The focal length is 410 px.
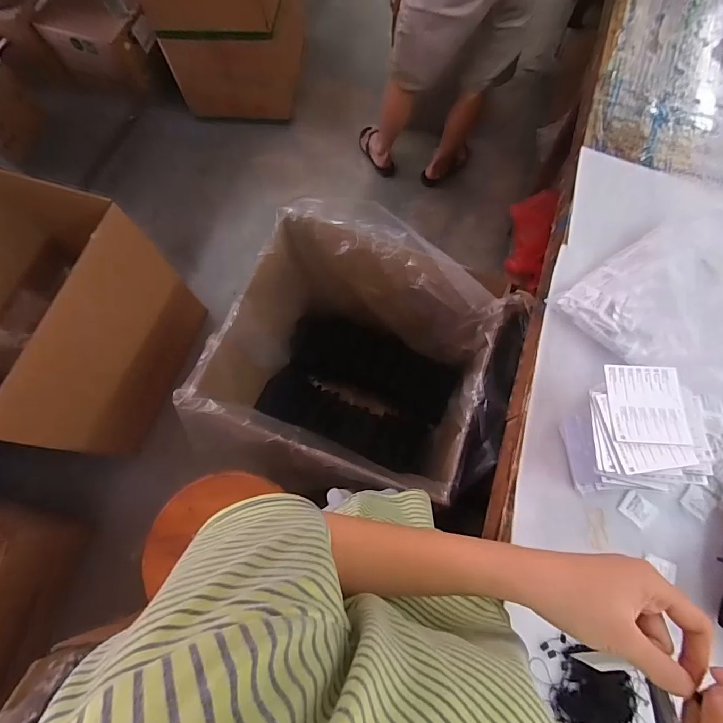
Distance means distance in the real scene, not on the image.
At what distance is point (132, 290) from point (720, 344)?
1293 millimetres

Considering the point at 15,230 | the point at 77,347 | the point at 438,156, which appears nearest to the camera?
the point at 77,347

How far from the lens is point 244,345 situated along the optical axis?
1001 millimetres

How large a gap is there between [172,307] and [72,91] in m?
1.310

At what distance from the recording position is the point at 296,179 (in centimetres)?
174.7

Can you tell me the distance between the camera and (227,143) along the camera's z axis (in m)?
1.773

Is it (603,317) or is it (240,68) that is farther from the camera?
(240,68)

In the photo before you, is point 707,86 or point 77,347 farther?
point 77,347

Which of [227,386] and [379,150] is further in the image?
[379,150]

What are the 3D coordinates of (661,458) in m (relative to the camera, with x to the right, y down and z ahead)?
(0.362, 0.117, 0.495)

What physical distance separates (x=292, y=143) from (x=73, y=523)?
1741 mm

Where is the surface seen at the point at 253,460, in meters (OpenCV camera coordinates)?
(-0.363, 0.334, 1.382)

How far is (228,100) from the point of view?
5.613 ft

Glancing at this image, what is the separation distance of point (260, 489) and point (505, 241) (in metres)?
1.365

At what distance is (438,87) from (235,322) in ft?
3.492

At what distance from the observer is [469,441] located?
797mm

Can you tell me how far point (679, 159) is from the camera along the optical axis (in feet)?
2.585

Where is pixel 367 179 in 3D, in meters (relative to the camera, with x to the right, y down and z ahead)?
(0.026, -0.770, 1.738)

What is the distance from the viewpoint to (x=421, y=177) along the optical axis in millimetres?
1716

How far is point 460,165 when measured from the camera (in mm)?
1634

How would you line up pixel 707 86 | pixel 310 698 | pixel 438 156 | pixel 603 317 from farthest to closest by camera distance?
pixel 438 156 → pixel 707 86 → pixel 603 317 → pixel 310 698

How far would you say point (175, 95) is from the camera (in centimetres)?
179.6

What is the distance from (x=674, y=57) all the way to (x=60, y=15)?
2.214 m
